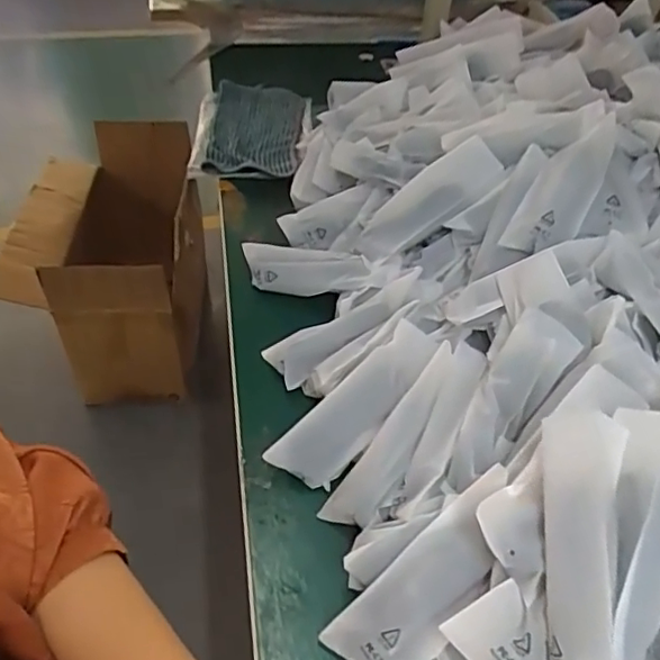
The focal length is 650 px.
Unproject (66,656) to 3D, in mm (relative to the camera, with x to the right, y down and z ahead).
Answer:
(-140, 173, 338)

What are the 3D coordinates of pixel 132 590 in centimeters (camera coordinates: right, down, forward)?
(-11.1, 14.7, 36.0)

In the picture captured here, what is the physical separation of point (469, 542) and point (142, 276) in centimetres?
99.9

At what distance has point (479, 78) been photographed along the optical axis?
32.02 inches

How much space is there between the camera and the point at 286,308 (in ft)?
2.083

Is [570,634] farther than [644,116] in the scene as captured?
No

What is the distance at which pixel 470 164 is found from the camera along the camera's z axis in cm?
59.0

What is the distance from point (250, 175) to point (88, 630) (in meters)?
0.581

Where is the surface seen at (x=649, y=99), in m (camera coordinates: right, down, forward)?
(0.315, -0.227, 0.656)

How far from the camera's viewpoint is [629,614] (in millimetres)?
356

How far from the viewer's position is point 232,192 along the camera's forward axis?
2.517 ft

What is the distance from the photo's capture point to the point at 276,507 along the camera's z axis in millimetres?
475

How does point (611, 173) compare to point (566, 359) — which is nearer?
point (566, 359)

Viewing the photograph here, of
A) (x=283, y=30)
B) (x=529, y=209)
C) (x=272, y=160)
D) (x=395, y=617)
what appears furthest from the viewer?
(x=283, y=30)

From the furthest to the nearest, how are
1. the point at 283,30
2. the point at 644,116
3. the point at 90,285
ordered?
1. the point at 90,285
2. the point at 283,30
3. the point at 644,116

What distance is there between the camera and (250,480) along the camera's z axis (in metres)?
0.486

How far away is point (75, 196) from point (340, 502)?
145.9 centimetres

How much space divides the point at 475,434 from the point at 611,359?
0.355 feet

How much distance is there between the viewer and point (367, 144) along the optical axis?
71.0 centimetres

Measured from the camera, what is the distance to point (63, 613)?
341 millimetres

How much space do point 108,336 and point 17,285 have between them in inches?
8.80

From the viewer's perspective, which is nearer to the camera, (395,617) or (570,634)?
(570,634)

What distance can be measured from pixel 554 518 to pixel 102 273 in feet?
3.531
